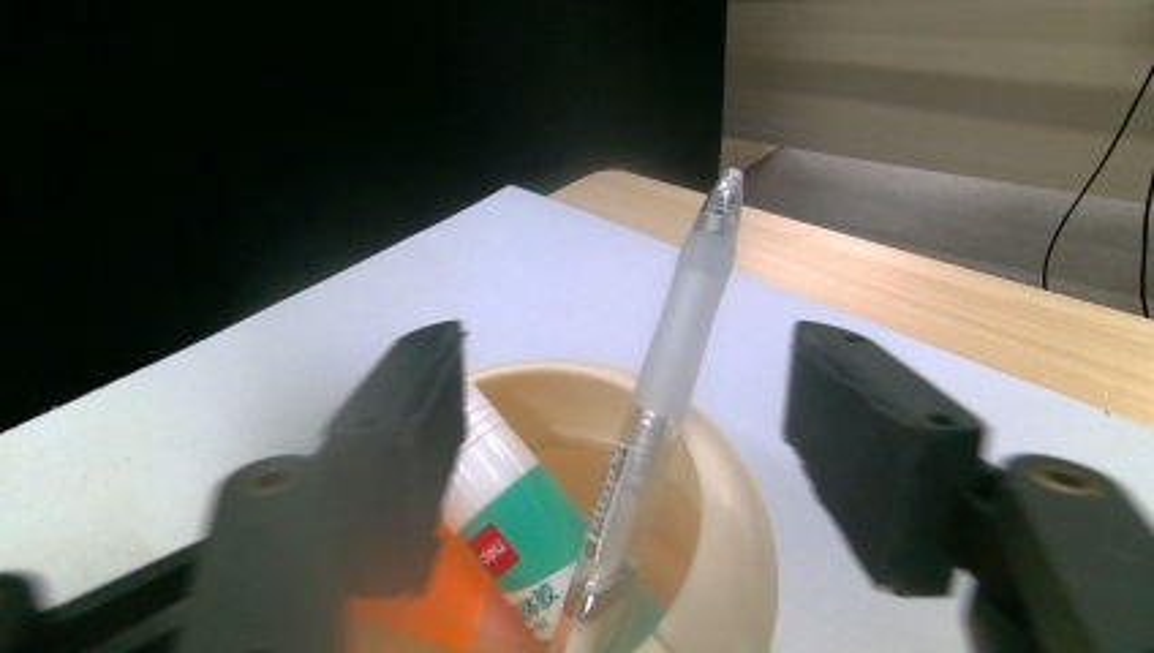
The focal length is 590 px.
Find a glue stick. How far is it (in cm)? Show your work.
Position in the image: (510, 515)
Endpoints: (470, 545), (551, 481)
Apparent size = sqrt((551 - 470)**2 + (545 - 481)**2) = 103 px
Actual size ~ 2.2 cm
Depth = focal length * actual size / apparent size = 590 * 2.2 / 103 = 12.6 cm
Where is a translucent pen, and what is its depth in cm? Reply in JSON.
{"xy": [586, 610], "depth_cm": 11.7}
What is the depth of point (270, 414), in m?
0.306
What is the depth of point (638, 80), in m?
1.061
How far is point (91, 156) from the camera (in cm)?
57.1
